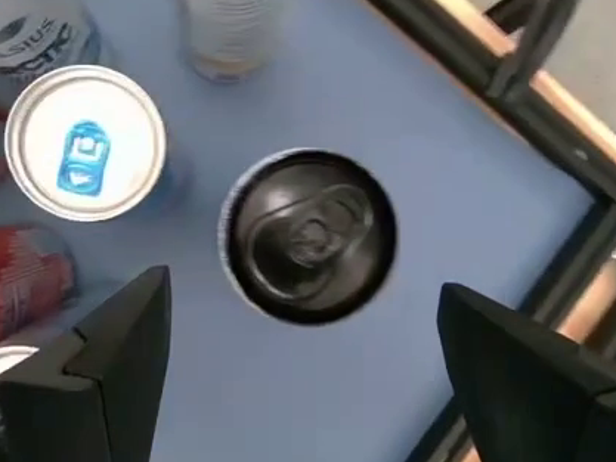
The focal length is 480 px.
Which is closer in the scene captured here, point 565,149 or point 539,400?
point 539,400

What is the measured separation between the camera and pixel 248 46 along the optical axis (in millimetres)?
221

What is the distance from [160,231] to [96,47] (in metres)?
0.108

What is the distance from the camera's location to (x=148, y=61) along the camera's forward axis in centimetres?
27.7

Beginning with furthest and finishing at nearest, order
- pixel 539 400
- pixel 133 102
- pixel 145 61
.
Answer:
1. pixel 145 61
2. pixel 133 102
3. pixel 539 400

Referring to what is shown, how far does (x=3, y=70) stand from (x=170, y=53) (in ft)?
0.359

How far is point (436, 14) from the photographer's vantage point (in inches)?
11.69

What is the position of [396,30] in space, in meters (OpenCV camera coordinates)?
(0.057, -0.130, 0.308)

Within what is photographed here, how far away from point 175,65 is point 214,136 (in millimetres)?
49

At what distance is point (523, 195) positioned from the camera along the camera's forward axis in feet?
1.076

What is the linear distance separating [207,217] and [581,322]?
26.1 centimetres

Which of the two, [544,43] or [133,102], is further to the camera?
[544,43]

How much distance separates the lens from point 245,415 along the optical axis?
29.2cm

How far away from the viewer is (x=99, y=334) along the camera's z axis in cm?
6.6

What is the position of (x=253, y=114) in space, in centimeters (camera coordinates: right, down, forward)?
(-3.4, -7.3, 29.1)

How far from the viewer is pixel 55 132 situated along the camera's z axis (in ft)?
0.456

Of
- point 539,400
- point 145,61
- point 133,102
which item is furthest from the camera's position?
point 145,61

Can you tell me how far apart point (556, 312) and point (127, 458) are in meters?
0.315

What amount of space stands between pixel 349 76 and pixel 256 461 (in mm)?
249

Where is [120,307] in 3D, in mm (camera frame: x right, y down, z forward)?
(-31, 13, 76)

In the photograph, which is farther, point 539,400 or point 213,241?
point 213,241

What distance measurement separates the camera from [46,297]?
0.226 meters

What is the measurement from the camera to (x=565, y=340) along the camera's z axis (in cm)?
8.4
